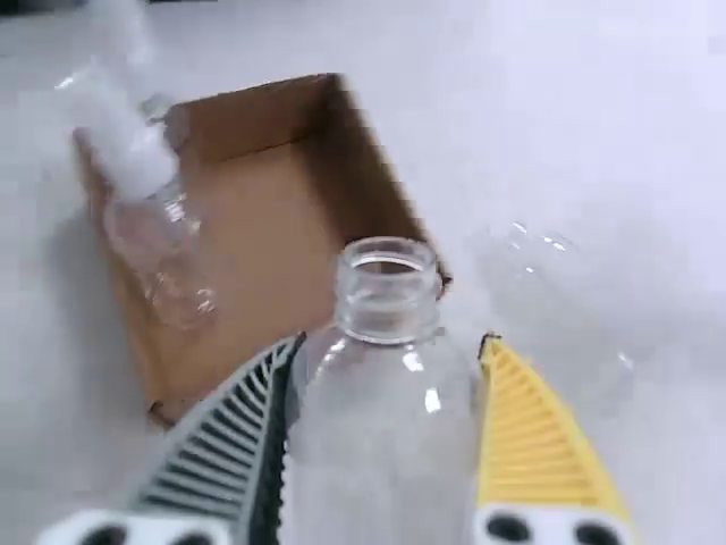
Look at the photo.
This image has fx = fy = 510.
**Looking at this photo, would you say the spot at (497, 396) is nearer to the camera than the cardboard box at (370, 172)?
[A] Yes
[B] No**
A

